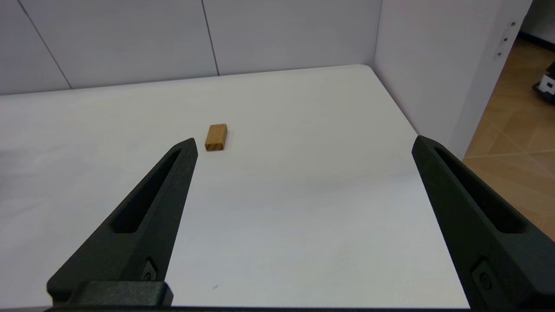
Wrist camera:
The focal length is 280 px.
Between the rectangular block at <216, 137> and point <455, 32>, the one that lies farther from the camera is the rectangular block at <216, 137>.
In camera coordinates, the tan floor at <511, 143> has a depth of 57 inches.
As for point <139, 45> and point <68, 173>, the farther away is point <139, 45>.
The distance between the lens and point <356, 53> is 26 inches.
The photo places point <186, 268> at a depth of 12 inches.
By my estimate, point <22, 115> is 25 inches from the camera.
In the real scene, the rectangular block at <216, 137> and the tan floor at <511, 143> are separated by 65 inches, point to point.
